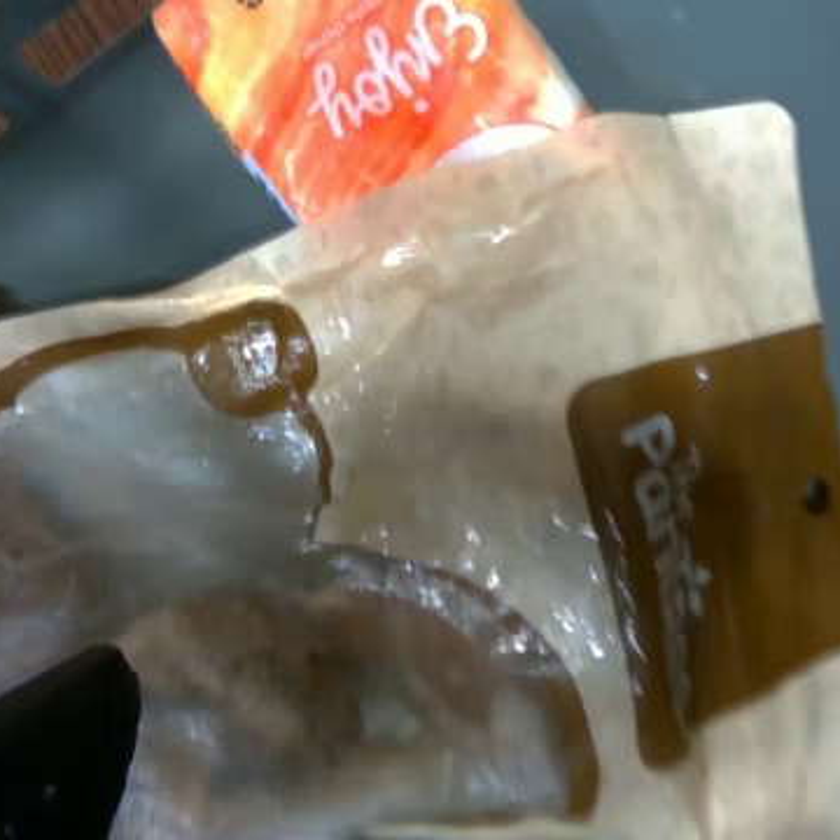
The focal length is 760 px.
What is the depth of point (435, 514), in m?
0.129
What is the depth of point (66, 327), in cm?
13.2
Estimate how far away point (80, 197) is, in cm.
14.7
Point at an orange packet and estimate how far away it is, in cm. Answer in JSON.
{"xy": [360, 92], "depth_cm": 12.8}
